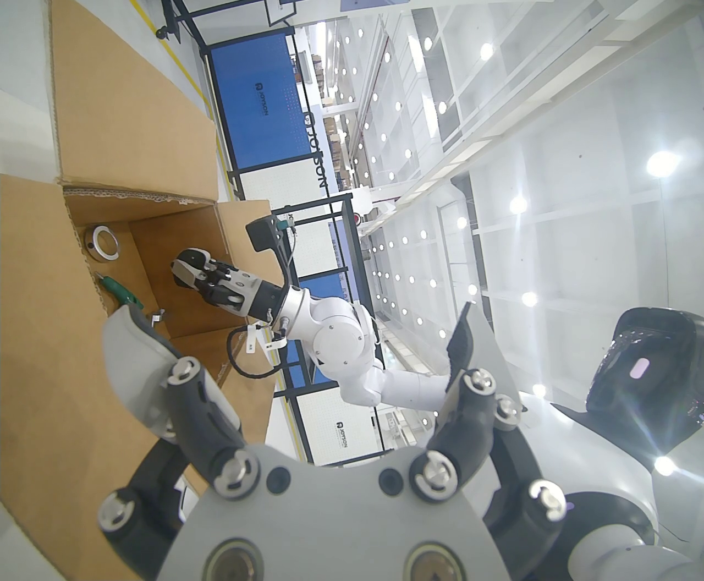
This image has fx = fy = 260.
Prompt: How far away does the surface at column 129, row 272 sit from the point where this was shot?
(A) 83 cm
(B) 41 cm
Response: B

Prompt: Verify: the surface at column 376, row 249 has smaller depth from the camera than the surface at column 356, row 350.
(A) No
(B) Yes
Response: A

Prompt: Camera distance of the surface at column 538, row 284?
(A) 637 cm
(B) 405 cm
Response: B

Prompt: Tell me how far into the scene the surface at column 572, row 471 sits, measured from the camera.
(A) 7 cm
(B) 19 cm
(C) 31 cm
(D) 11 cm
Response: C

